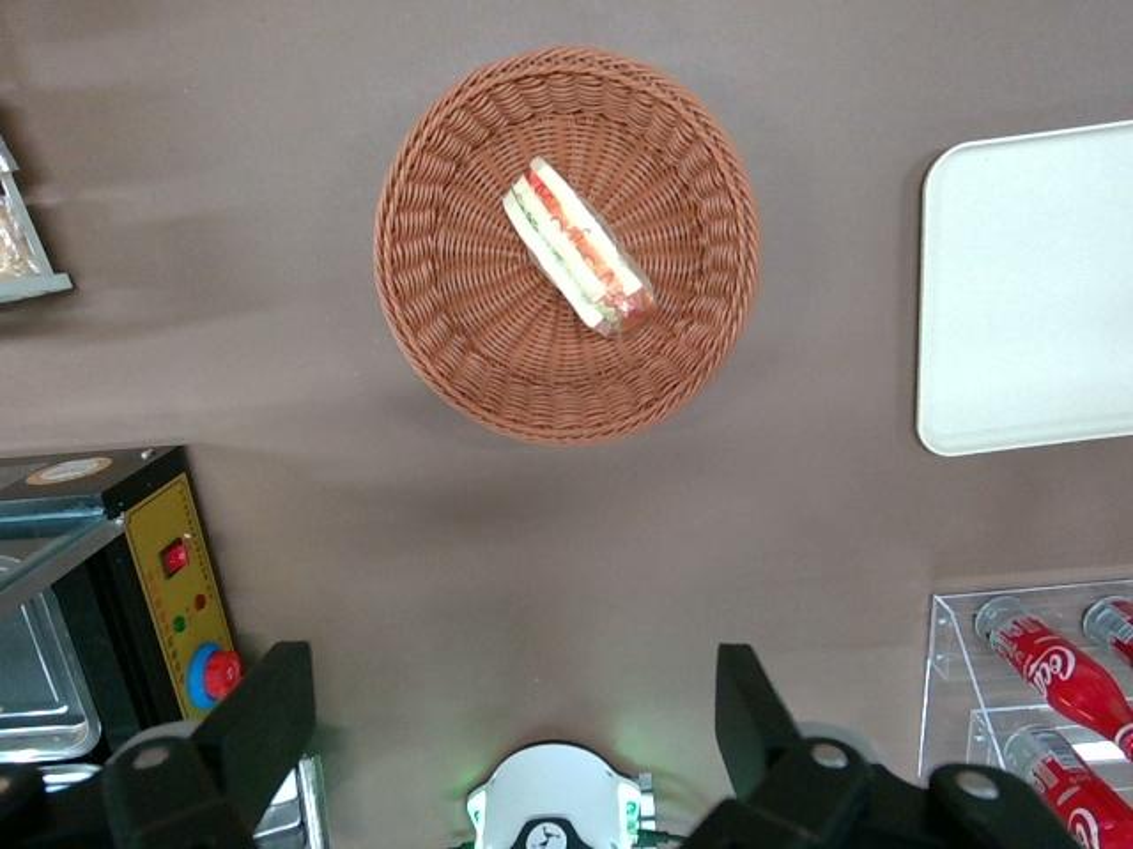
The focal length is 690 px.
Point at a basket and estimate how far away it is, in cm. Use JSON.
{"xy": [445, 336], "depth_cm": 57.3}
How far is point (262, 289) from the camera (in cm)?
58.3
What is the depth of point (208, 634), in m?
0.638
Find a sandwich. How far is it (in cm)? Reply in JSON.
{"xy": [576, 248], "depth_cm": 47.5}
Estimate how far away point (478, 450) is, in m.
0.626
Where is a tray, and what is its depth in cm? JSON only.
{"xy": [1034, 303], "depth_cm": 58.4}
